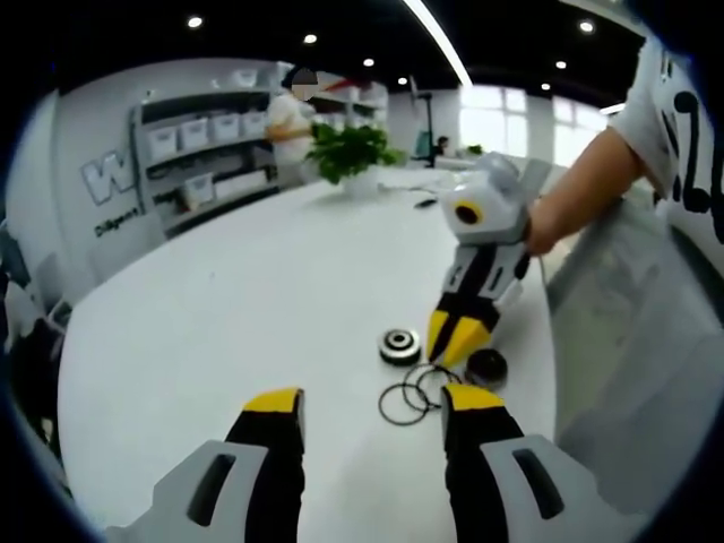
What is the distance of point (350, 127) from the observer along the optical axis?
2.482 feet

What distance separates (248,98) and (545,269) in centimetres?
286.2

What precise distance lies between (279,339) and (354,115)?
398.9 centimetres

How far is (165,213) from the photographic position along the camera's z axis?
5.785 feet

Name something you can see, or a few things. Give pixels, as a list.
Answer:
- spot lights (196,23)

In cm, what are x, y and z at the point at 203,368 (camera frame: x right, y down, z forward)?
(-19.7, 10.7, 22.2)

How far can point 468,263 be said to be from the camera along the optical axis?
0.763 feet

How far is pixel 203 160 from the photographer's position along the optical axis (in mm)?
1894

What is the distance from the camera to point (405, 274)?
37.6 cm

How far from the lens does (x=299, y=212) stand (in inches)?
31.64

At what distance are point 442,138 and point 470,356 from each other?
4326mm

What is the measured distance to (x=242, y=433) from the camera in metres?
0.062

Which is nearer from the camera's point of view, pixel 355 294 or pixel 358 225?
pixel 355 294

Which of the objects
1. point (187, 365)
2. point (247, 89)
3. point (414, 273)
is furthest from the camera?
point (247, 89)

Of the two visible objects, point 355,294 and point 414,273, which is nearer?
point 355,294

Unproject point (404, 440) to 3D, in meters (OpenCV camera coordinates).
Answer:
(0.029, 0.128, 0.157)

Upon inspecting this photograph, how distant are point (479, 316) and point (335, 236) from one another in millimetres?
415

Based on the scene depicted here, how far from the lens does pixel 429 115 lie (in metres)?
1.734
